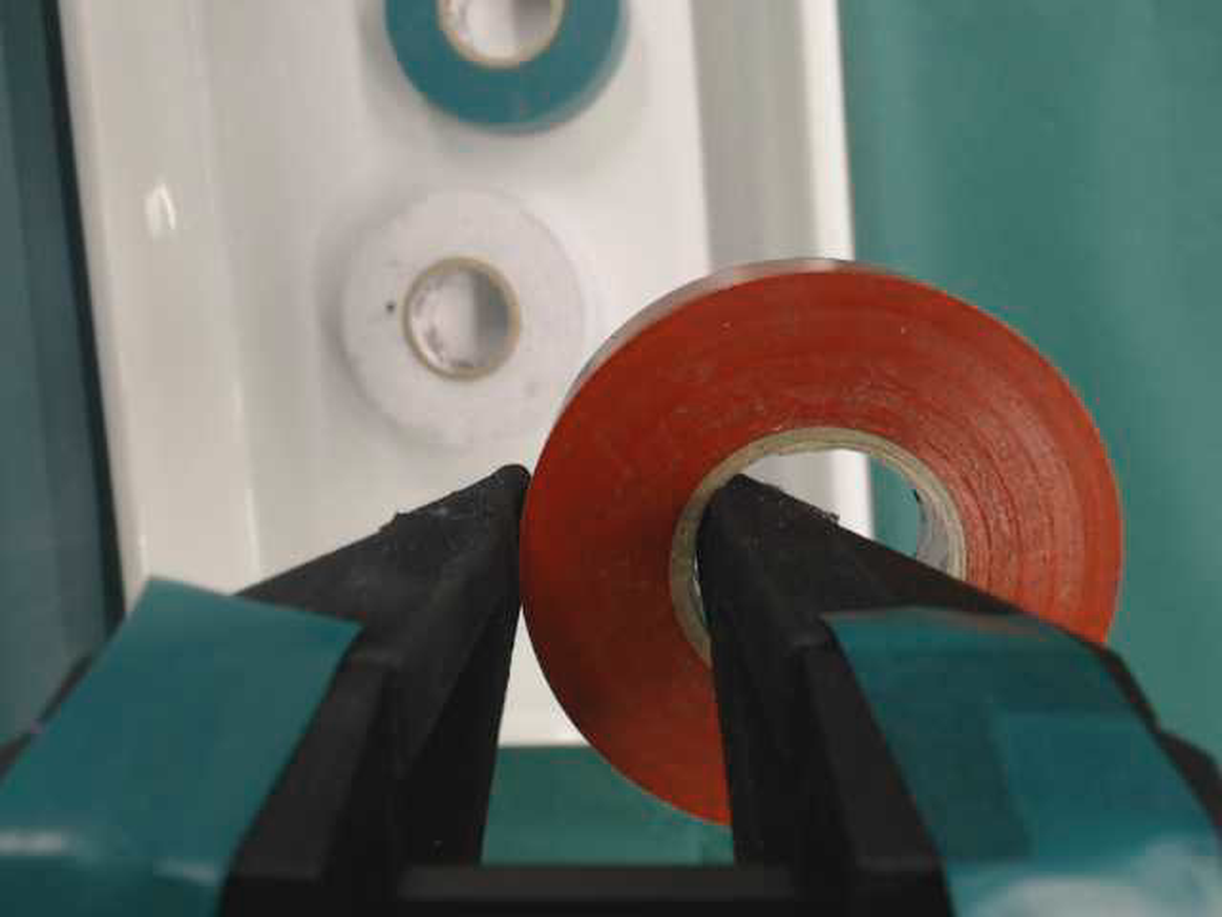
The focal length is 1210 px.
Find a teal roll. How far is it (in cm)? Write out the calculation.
Pixel: (527, 94)
Edges: (401, 65), (613, 65)
Size in pixels = 613 - 401 = 212 px
Actual size ≈ 6.4 cm
Depth = focal length * actual size / size in pixels = 1210 * 6.4 / 212 = 36.5 cm
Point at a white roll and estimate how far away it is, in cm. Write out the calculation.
Pixel: (468, 319)
Edges: (370, 398), (561, 249)
Size in pixels = sqrt((561 - 370)^2 + (398 - 249)^2) = 242 px
Actual size ≈ 7.5 cm
Depth = focal length * actual size / size in pixels = 1210 * 7.5 / 242 = 37.5 cm
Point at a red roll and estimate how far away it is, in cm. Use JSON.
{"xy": [783, 354], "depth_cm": 13.9}
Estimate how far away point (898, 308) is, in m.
0.136
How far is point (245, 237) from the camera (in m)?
0.395
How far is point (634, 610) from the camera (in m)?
0.150
